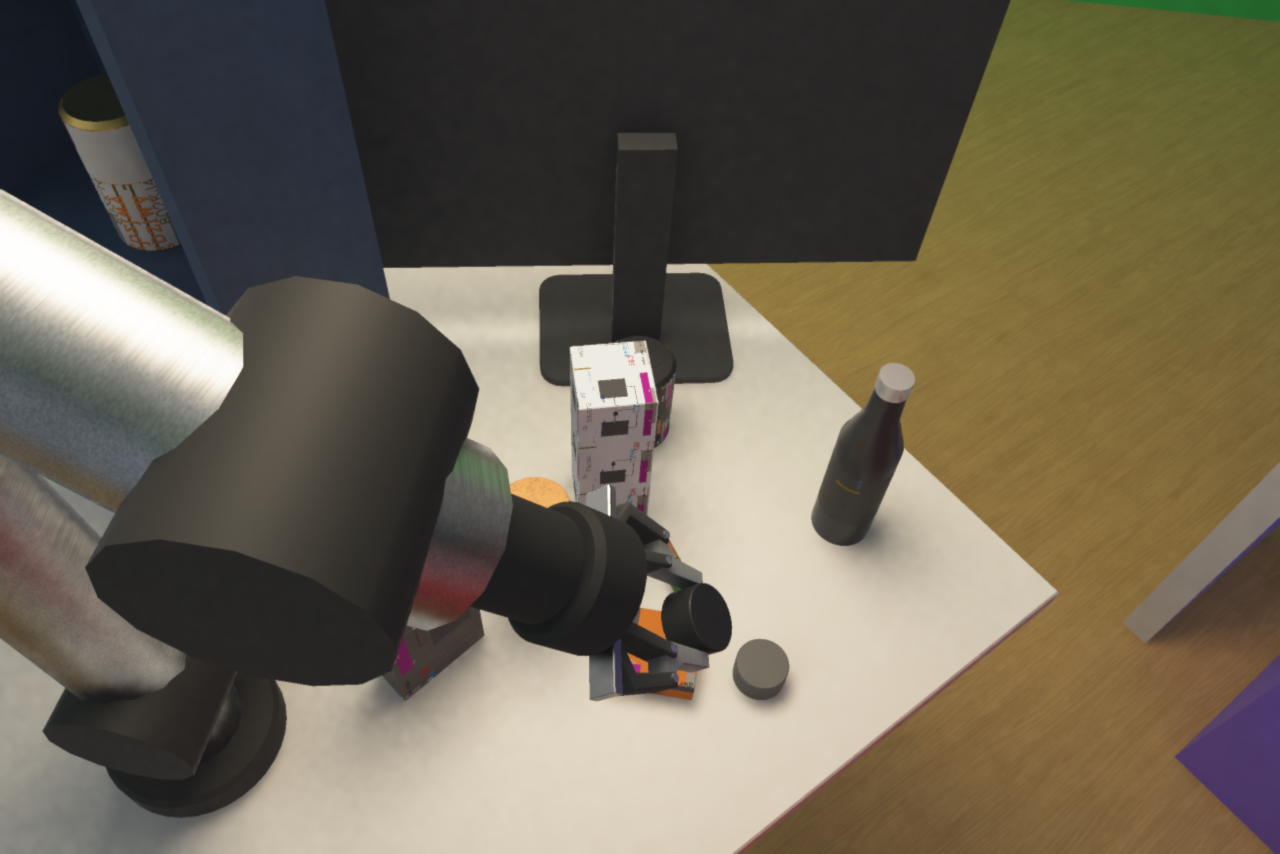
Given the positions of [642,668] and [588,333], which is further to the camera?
[588,333]

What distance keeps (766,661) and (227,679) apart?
451 millimetres

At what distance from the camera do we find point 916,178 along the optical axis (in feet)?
3.30

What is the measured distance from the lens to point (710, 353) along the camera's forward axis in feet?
3.72

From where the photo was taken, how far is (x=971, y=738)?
1.83 m

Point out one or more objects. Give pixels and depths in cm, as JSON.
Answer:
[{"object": "monitor", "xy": [655, 144], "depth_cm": 92.8}, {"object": "box", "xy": [613, 421], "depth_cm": 85.9}]

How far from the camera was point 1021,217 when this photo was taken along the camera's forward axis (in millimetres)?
2722

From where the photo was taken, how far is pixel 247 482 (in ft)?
1.05

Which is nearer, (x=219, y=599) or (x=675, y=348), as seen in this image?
(x=219, y=599)

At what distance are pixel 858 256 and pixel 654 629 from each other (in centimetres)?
47.2

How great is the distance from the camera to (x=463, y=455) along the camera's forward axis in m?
0.40

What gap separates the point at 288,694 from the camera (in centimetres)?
88.3

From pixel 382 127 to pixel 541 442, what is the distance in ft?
1.16

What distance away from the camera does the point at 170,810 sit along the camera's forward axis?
2.612 feet

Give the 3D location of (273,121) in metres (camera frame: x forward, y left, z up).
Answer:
(0.663, 0.245, 0.204)

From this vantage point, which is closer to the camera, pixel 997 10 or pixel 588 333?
pixel 997 10

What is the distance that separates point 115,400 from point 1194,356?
2613 millimetres

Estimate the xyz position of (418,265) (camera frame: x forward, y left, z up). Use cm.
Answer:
(105.5, 23.6, 17.2)
